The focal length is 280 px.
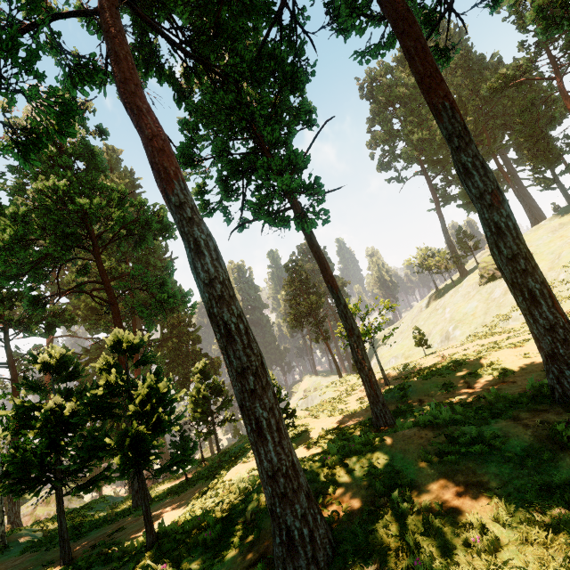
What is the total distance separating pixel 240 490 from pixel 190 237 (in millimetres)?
7059

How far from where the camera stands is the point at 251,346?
536 centimetres

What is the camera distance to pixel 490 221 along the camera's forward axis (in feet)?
23.7

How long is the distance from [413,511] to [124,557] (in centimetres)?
988

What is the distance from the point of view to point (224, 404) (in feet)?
89.0

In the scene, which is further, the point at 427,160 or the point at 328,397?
the point at 427,160

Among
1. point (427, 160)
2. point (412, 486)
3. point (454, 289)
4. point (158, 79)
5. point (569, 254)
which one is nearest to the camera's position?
point (412, 486)

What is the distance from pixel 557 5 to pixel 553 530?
1132 inches

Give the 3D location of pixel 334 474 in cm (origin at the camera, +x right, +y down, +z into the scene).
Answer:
(120, 461, 694)

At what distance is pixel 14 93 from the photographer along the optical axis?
23.2ft

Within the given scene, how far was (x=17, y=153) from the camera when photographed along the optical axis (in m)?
7.61

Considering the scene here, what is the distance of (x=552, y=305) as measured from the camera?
6.64 meters

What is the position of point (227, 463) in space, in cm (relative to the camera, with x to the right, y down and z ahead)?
(-323, 1003, 1602)

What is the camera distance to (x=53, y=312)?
2850 centimetres

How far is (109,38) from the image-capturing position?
23.0ft

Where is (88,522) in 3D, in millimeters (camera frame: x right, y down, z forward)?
(-12931, 15628, 18766)

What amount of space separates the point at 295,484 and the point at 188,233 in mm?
4992

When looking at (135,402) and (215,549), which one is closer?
(215,549)

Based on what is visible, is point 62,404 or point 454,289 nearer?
point 62,404

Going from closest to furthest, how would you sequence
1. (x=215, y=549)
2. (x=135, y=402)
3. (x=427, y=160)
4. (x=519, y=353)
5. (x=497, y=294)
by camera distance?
(x=215, y=549), (x=135, y=402), (x=519, y=353), (x=497, y=294), (x=427, y=160)

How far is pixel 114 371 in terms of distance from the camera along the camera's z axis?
8.33 m

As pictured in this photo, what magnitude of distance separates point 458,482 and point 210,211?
14762 millimetres

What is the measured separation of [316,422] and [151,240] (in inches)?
708
